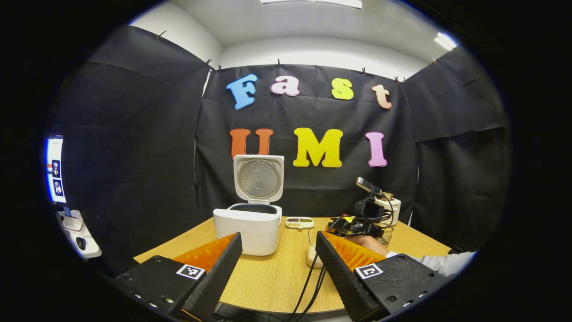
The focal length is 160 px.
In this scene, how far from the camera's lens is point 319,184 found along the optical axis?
99.1 cm

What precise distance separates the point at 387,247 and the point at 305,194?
0.640 m

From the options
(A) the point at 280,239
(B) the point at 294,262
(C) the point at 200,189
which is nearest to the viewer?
(B) the point at 294,262

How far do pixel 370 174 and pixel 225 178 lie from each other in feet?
3.300

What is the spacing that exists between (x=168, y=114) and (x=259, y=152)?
0.675 meters

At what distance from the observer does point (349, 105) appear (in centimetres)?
101.8

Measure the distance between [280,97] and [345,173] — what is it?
75.4 centimetres

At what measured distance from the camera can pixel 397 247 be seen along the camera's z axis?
0.405 meters

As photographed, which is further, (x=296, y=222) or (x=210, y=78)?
(x=210, y=78)

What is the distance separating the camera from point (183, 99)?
31.86 inches

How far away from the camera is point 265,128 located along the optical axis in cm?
102.9

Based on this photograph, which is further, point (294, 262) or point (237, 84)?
point (237, 84)

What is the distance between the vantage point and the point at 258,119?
40.65 inches

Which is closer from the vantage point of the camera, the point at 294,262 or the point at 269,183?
the point at 294,262

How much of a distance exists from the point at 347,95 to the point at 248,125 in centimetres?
77.9

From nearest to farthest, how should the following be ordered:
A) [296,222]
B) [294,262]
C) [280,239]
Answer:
[294,262], [280,239], [296,222]

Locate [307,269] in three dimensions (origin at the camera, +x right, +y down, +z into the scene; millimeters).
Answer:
(66, 367, 353)

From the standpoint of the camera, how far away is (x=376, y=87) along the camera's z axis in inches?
39.31

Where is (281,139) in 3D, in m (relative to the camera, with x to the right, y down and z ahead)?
(-0.030, -0.161, 1.020)

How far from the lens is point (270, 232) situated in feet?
1.365

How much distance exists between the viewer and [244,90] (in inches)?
40.83

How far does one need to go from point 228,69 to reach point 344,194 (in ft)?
4.762

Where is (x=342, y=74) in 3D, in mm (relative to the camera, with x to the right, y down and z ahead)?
(469, -824, 1046)
